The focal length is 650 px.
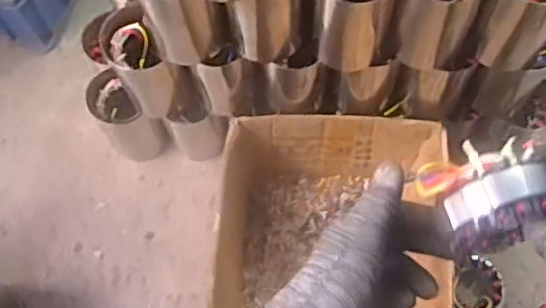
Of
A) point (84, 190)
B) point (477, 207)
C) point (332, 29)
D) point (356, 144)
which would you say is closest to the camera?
point (477, 207)

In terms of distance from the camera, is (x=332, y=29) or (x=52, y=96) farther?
(x=52, y=96)

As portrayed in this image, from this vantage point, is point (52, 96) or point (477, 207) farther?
point (52, 96)

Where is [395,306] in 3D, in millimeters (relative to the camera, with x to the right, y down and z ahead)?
(93, 115, 484)

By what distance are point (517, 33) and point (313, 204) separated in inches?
15.63

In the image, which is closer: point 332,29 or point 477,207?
point 477,207

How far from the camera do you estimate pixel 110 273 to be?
95.9 cm

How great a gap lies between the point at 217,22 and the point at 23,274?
473mm

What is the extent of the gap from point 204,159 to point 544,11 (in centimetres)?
53.3

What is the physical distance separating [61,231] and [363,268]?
66.8 centimetres

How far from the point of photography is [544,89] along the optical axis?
35.40 inches

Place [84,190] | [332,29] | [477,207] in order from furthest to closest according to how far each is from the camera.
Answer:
[84,190]
[332,29]
[477,207]

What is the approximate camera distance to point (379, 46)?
77.1cm

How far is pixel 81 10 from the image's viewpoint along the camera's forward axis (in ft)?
3.780

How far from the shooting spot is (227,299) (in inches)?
32.14

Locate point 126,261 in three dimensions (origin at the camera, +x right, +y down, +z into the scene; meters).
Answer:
(-0.215, 0.160, 0.968)

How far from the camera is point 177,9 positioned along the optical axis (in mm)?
710

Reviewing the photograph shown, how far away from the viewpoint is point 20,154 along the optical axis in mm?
1032

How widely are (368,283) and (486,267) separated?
21.26 inches

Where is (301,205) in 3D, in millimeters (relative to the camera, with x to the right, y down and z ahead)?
(43, 77, 978)

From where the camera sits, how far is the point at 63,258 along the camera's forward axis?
95.7 centimetres

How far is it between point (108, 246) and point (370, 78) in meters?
0.457

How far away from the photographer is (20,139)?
1045mm
